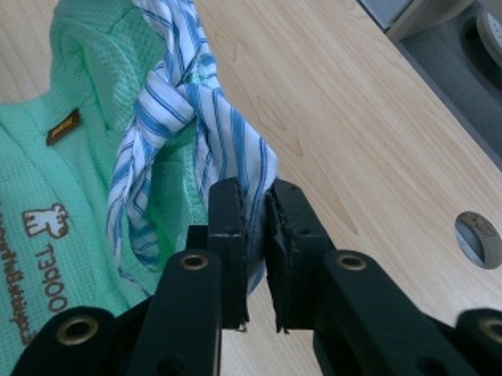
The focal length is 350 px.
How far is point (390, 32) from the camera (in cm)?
117.8
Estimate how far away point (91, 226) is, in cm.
19.8
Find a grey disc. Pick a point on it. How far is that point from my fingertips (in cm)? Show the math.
Where the fingertips would meet: pixel (250, 205), depth ≈ 11.2 cm
Grey disc: pixel (480, 238), depth ≈ 28.4 cm
Forward = object depth - fingertip depth = 28.4 - 11.2 = 17.2 cm
Right of the fingertips ≈ 20.4 cm
Down from the fingertips ≈ 3.8 cm
Straight-line distance = sqrt(forward^2 + right^2 + down^2) = sqrt(17.2^2 + 20.4^2 + 3.8^2) = 27.0 cm
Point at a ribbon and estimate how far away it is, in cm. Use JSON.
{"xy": [237, 154], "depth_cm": 8.7}
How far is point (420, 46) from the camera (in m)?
1.285
